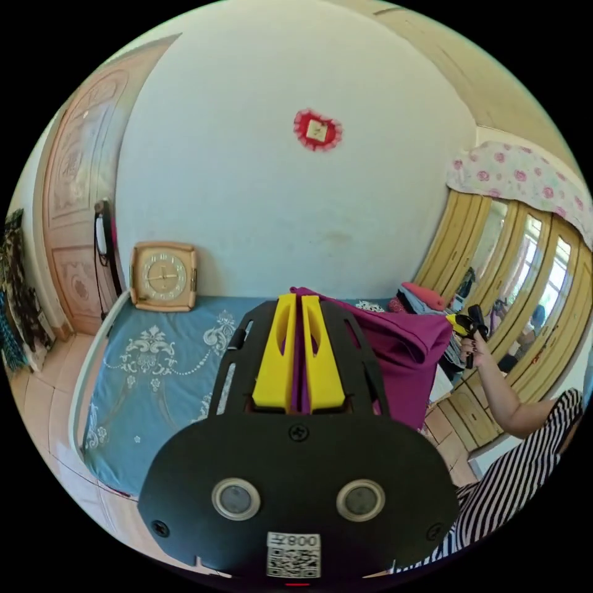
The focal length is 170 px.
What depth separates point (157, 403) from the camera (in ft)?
1.42

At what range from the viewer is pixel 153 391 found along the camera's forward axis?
1.496 feet
